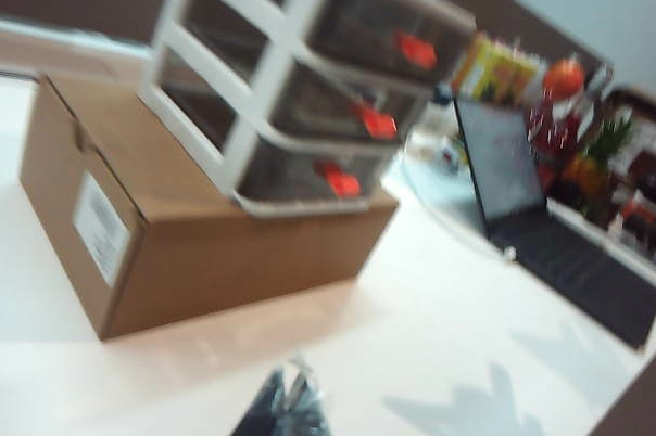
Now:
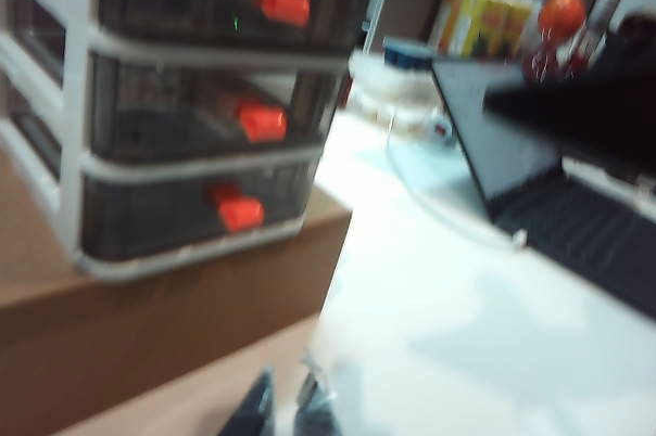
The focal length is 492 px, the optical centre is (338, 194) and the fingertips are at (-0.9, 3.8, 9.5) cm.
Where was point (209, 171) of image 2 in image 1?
[334, 150]
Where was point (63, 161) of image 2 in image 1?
[237, 124]
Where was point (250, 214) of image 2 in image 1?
[351, 185]
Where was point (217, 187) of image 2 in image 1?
[326, 164]
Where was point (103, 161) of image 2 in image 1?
[275, 129]
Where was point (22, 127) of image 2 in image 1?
[172, 97]
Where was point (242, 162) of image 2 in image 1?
[353, 148]
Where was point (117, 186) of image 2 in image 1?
[280, 148]
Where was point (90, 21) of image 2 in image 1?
[298, 41]
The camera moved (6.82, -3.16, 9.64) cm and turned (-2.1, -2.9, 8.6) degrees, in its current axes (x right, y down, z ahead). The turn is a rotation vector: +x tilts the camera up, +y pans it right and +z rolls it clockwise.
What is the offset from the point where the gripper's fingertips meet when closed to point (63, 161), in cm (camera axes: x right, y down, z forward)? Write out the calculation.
Same point in image 1: (237, 124)
Lens distortion: small
Without the rotation = (237, 124) rotated by (2.1, 2.9, -8.6) degrees = (252, 120)
Disparity in x = 252 - 63 = 189 px
Pixels from centre = 252 - 338 = -86 px
Depth = (focal length * move right - pixels from centre * move ahead) / disparity = (492 * 6.82 - (-86) * 9.64) / 189 = (3355.44 - (-829.04)) / 189 = 4184.48 / 189 = 22.1 cm
Right of the camera = (x - centre x) * depth / focal length = (63 - 338) * 22.1 / 492 = -12.4 cm
Down from the camera = (y - centre y) * depth / focal length = (161 - 194) * 22.1 / 492 = -1.5 cm
Offset = (right, down, depth) - fingertips = (-12.4, -1.5, 22.1) - (-0.9, 3.8, 9.5) = (-11.5, -5.3, 12.6) cm
Would the fingertips close on that exact spot? no
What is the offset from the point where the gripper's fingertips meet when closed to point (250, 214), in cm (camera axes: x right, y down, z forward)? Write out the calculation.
Same point in image 1: (351, 185)
Lens distortion: small
Without the rotation = (351, 185) rotated by (2.1, 2.9, -8.6) degrees = (373, 163)
Disparity in x = 373 - 250 = 123 px
Pixels from centre = 373 - 338 = 35 px
Depth = (focal length * move right - pixels from centre * move ahead) / disparity = (492 * 6.82 - 35 * 9.64) / 123 = (3355.44 - 337.4) / 123 = 3018.04 / 123 = 24.5 cm
Right of the camera = (x - centre x) * depth / focal length = (250 - 338) * 24.5 / 492 = -4.4 cm
Down from the camera = (y - centre y) * depth / focal length = (214 - 194) * 24.5 / 492 = 1.0 cm
Offset = (right, down, depth) - fingertips = (-4.4, 1.0, 24.5) - (-0.9, 3.8, 9.5) = (-3.5, -2.8, 15.0) cm
Would the fingertips close on that exact spot? no
